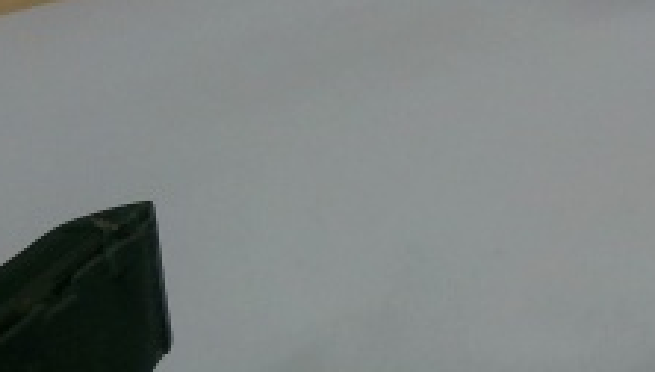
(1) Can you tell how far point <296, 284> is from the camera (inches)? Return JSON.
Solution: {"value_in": 7.9}
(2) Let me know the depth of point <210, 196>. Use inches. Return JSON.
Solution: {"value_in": 9.4}
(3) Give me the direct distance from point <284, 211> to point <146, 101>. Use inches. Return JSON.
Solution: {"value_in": 4.0}
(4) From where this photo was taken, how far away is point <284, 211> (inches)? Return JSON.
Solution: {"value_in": 8.9}
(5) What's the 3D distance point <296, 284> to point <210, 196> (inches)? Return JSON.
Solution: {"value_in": 2.2}
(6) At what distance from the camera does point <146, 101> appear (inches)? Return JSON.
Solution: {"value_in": 11.5}
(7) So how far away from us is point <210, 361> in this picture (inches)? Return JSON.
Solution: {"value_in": 7.2}
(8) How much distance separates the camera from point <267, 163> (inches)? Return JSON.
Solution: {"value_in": 9.7}
